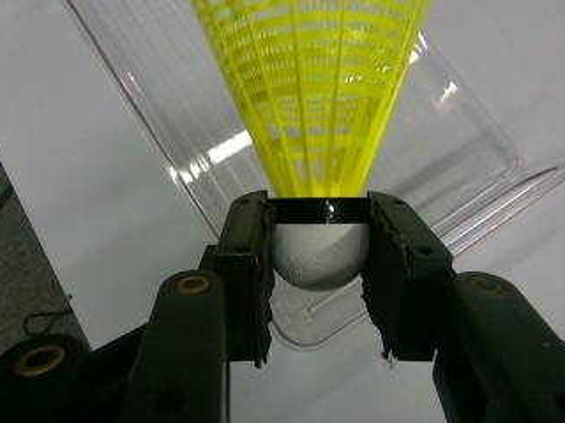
distance from the spot at (196, 53) to the spot at (369, 76) (centimeters): 15
depth of the spot at (315, 376) (centimeters): 18
measured distance the spot at (161, 106) to the yellow shuttlecock at (318, 115) (centimeters): 14
